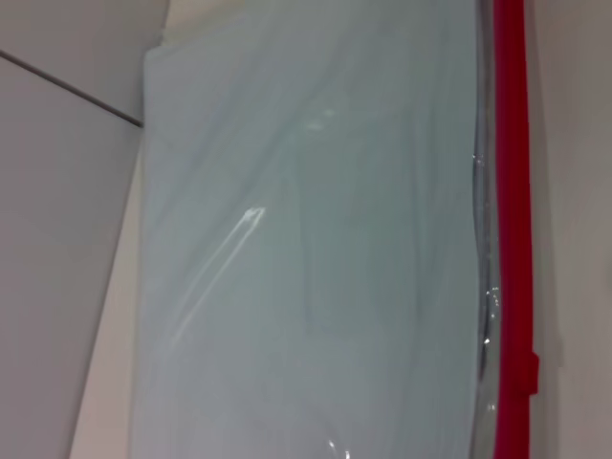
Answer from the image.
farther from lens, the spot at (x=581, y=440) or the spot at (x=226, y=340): the spot at (x=226, y=340)
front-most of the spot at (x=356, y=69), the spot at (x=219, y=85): the spot at (x=356, y=69)
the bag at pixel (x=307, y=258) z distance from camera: 28.4 cm
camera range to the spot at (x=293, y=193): 29.8 cm
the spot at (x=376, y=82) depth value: 28.3 cm
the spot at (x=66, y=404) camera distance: 33.9 cm
